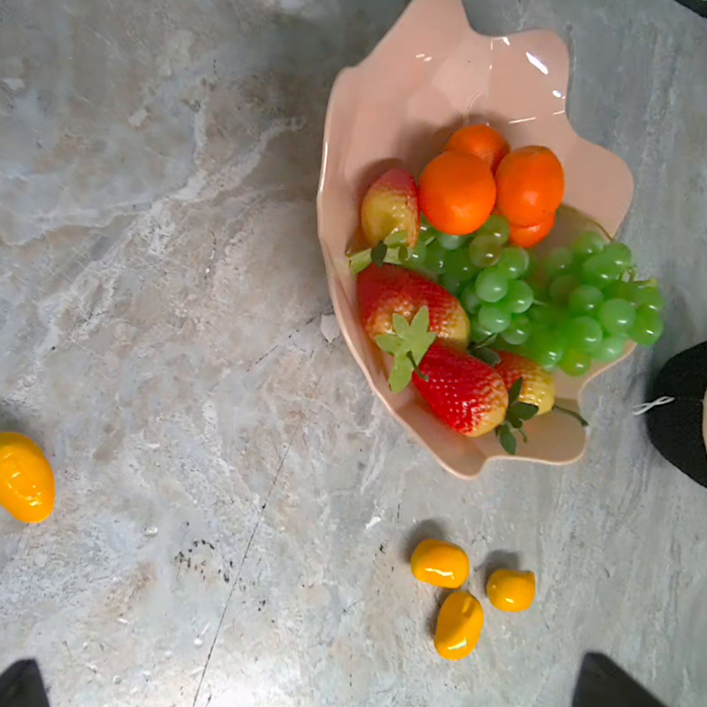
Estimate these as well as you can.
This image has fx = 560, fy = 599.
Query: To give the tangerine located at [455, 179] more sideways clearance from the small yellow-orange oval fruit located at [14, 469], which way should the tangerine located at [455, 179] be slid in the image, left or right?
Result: right
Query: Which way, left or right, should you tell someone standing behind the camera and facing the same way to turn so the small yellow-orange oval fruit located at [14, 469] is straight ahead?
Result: left
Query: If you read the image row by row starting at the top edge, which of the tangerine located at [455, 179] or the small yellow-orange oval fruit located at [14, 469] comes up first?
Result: the tangerine
